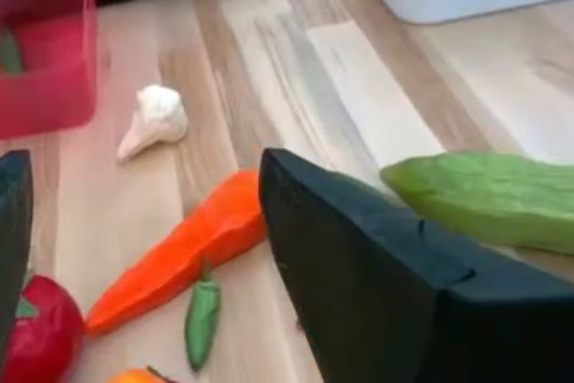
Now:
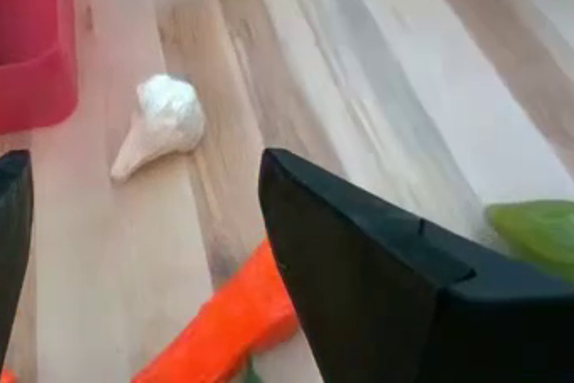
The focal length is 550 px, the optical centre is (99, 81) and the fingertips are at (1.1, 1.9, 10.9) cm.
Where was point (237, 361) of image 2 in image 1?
[193, 261]
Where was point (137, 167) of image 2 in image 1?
[136, 151]
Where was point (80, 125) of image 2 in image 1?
[95, 127]
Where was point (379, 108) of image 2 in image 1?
[316, 115]
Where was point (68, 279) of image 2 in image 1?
[80, 226]
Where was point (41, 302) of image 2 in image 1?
[59, 241]
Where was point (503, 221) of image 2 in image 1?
[389, 176]
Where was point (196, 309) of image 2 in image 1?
[167, 234]
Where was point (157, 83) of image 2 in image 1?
[152, 89]
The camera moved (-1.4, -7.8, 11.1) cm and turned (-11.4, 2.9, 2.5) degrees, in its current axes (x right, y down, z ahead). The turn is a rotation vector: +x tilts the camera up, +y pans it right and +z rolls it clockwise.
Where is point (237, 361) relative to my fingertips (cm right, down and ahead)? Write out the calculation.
In image 1: (193, 261)
Lens distortion: small
Without the rotation = (193, 261) rotated by (11.4, -2.9, -2.5) degrees = (166, 142)
Disparity in y = 142 - 361 = -219 px
Pixels from centre = 142 - 81 = 61 px
Depth = (focal length × move down - pixels from centre × move ahead) / disparity = (550 × (-7.8) - 61 × 11.1) / (-219) = (-4290 - 677.1) / (-219) = -4967.1 / (-219) = 22.7 cm
Right of the camera = (x - centre x) × depth / focal length = (237 - 99) × 22.7 / 550 = 5.7 cm
Down from the camera = (y - centre y) × depth / focal length = (361 - 81) × 22.7 / 550 = 11.6 cm
From the fingertips = (right, down, depth) - fingertips = (5.7, 11.6, 22.7) - (1.1, 1.9, 10.9) = (4.6, 9.7, 11.8) cm
If I closed now, would that point be between the fingertips? no
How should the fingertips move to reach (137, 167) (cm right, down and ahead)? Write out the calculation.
In image 1: (136, 151)
Lens distortion: small
Without the rotation = (136, 151) rotated by (11.4, -2.9, -2.5) degrees = (109, 40)
Disparity in y = 40 - 167 = -127 px
Pixels from centre = 40 - 81 = -41 px
Depth = (focal length × move down - pixels from centre × move ahead) / disparity = (550 × (-7.8) - (-41) × 11.1) / (-127) = (-4290 - (-455.1)) / (-127) = -3834.9 / (-127) = 30.2 cm
Right of the camera = (x - centre x) × depth / focal length = (137 - 99) × 30.2 / 550 = 2.1 cm
Down from the camera = (y - centre y) × depth / focal length = (167 - 81) × 30.2 / 550 = 4.7 cm
From the fingertips = (right, down, depth) - fingertips = (2.1, 4.7, 30.2) - (1.1, 1.9, 10.9) = (1.0, 2.8, 19.3) cm
If I closed now, would that point be between the fingertips? no
